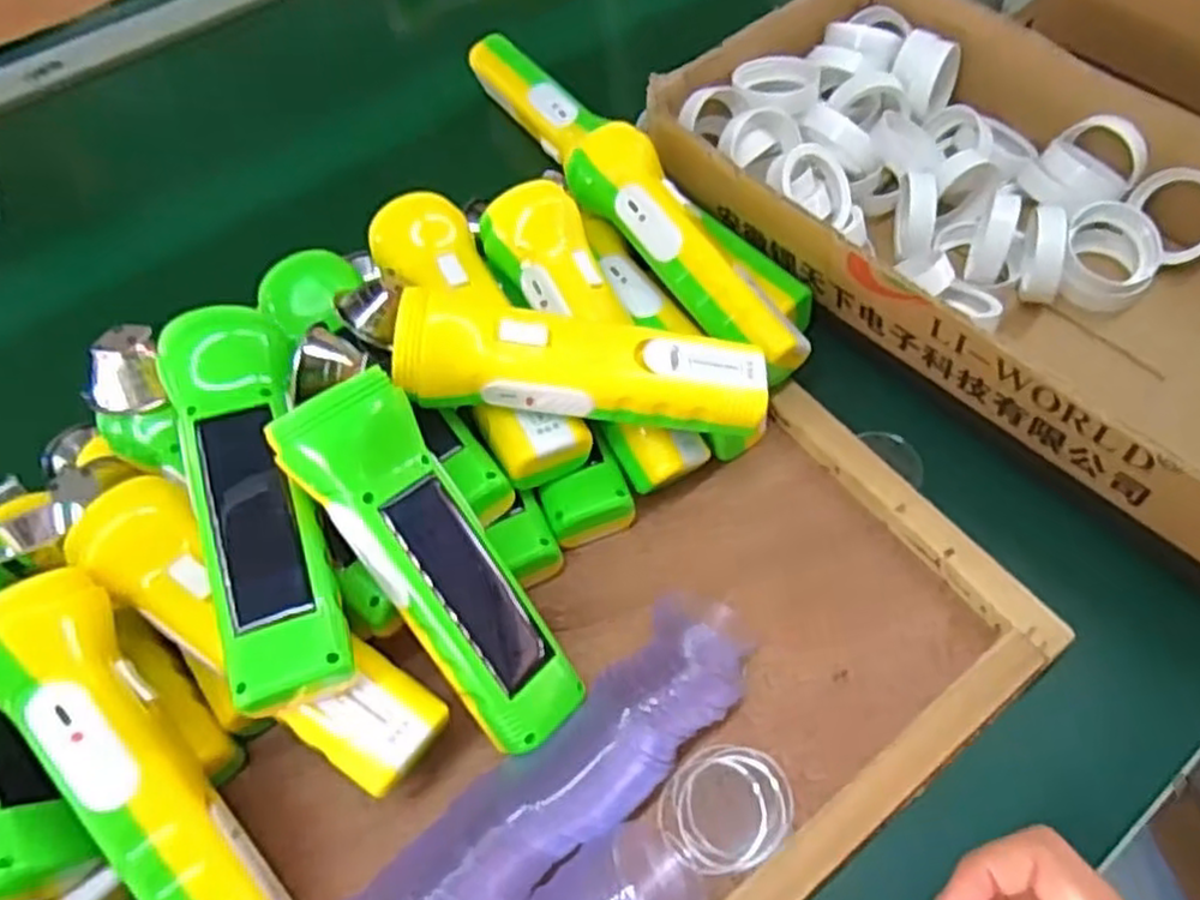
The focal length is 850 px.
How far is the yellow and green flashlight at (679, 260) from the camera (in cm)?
45.7
